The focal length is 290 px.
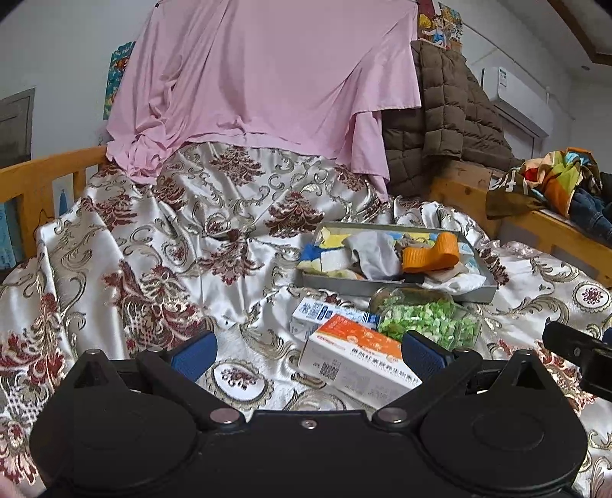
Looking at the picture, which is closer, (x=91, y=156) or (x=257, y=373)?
(x=257, y=373)

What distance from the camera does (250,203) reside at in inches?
28.28

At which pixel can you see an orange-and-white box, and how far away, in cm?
(356,354), 28.1 cm

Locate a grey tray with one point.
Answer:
[344,285]

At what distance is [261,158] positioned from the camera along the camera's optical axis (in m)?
0.84

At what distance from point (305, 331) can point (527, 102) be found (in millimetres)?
2116

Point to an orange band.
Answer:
(431,254)

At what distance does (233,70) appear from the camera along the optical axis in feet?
3.08

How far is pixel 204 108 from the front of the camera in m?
0.98

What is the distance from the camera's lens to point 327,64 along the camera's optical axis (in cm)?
103.9

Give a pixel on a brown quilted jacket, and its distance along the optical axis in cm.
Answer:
(443, 115), 78.0 cm

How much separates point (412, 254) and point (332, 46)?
1.11 m

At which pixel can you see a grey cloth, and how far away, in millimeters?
(373, 252), 498 millimeters

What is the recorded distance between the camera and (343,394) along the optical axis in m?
0.27

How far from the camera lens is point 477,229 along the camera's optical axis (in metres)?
0.67

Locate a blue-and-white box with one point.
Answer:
[326, 314]

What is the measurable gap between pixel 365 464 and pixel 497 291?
1.851ft

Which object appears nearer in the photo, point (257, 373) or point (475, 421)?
point (475, 421)

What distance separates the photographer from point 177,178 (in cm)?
67.6

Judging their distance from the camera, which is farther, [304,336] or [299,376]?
[304,336]

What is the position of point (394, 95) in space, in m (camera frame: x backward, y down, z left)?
(-0.872, -0.607, -0.305)

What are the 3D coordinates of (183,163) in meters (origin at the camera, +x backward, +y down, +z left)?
(-0.764, -0.303, 0.379)

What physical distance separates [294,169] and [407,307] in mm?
606
